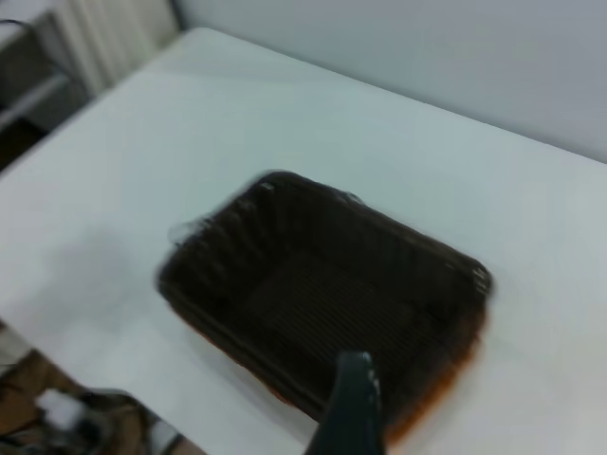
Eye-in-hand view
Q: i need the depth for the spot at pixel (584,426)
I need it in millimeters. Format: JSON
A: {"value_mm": 566}
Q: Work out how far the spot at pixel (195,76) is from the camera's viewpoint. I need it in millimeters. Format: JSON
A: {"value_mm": 1031}
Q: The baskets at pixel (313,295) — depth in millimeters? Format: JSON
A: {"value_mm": 696}
